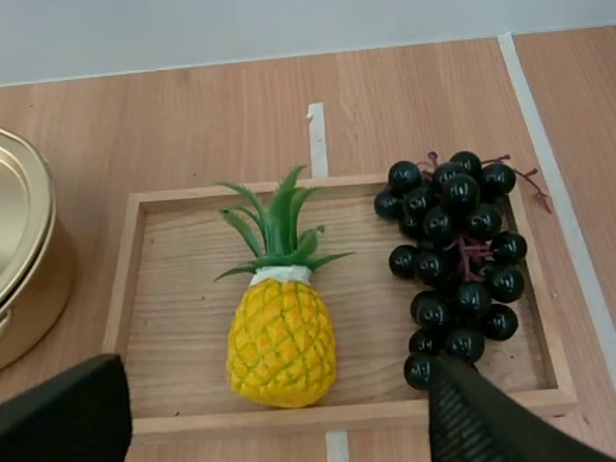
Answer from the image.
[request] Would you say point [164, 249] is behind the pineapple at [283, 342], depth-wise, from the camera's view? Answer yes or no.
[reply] yes
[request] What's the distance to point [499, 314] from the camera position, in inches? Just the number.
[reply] 11
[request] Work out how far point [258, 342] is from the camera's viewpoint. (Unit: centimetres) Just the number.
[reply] 27
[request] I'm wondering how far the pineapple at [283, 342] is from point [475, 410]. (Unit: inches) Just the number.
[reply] 7
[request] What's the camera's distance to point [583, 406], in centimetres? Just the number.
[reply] 29
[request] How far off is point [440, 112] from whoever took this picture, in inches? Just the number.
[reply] 16
